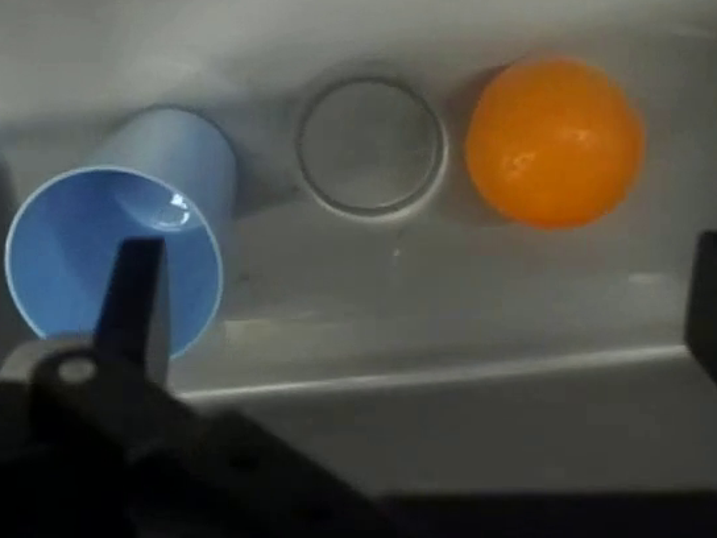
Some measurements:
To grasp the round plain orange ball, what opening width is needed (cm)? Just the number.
4.0
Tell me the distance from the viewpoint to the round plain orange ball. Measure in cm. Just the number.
21.5
